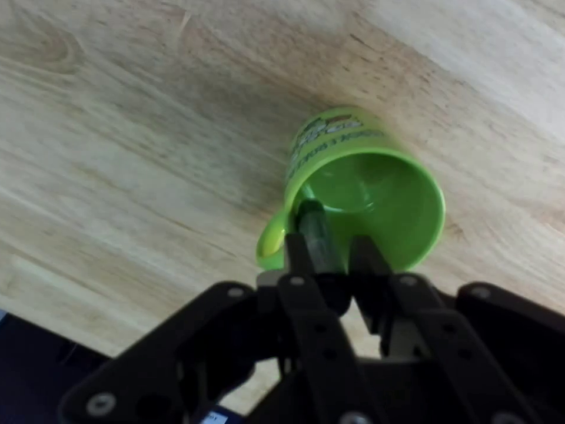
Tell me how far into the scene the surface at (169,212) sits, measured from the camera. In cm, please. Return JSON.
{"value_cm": 34.5}
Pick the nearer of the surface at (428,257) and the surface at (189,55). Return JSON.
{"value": "surface at (189,55)"}
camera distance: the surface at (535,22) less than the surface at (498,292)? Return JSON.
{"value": false}
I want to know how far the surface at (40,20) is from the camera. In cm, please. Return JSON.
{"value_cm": 28.0}
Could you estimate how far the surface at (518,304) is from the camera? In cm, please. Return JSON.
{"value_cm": 12.0}
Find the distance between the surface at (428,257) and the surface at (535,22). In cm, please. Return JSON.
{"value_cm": 17.7}
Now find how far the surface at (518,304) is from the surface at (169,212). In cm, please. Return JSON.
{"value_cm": 27.5}
